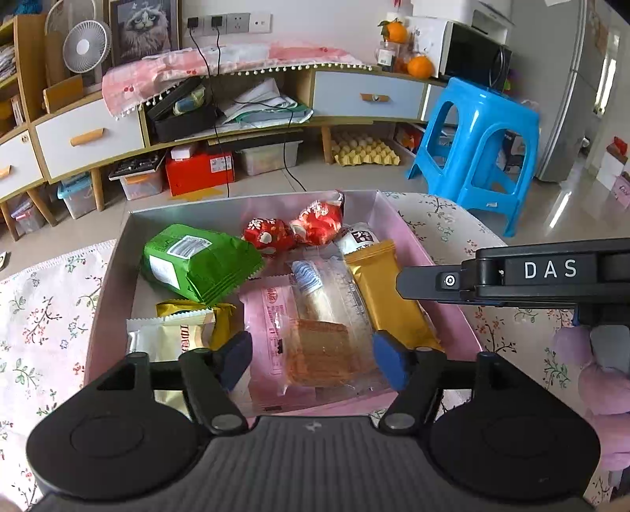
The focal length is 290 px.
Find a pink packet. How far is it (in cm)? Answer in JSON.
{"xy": [264, 315], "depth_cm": 18.7}
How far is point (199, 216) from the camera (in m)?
0.251
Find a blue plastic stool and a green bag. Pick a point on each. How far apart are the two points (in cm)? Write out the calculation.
Blue plastic stool: at (480, 149), depth ≈ 68.8 cm
Green bag: at (197, 263), depth ≈ 17.6 cm
Gap across the image ≈ 64.7 cm
Depth gap = 68.8 − 17.6 = 51.2 cm
Total distance = √(gap across the image² + depth gap²) = √(64.7² + 51.2²) = 82.5 cm
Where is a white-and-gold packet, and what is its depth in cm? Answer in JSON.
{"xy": [169, 339], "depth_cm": 15.5}
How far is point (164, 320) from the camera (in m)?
0.168
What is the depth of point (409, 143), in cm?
123.7
